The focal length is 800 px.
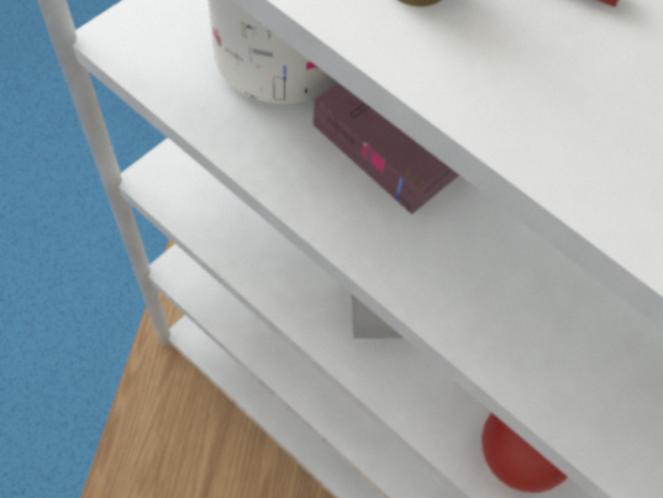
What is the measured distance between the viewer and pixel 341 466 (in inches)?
34.34

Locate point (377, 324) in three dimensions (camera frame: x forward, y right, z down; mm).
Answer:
(574, 33, 54)

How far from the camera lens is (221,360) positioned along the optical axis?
0.922 meters

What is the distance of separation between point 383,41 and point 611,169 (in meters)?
0.099

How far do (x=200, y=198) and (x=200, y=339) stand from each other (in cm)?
32.4

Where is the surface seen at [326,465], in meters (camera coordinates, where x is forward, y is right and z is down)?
(0.872, -0.005, 0.234)

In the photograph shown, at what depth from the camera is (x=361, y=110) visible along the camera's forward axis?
46.1cm

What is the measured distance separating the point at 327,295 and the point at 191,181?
0.148m

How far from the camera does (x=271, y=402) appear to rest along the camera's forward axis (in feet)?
2.960

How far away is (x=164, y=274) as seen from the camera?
791 mm

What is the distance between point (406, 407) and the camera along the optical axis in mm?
574

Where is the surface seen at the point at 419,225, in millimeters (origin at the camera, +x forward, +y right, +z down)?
(458, 50, -13)

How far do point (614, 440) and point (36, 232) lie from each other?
164.8cm

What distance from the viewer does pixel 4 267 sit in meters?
1.792

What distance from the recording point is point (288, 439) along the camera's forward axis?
883 mm

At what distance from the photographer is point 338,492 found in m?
0.859

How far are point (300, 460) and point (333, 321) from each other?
12.77 inches
